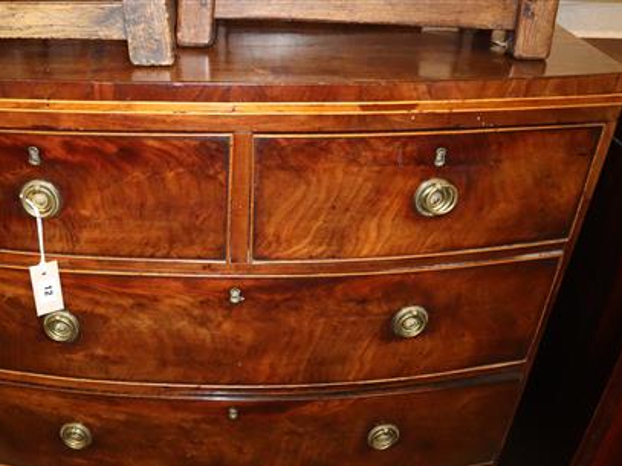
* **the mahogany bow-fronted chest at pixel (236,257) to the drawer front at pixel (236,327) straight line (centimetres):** 13
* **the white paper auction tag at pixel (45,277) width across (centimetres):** 4
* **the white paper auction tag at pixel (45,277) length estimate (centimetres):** 16
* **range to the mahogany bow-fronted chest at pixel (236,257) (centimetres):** 151
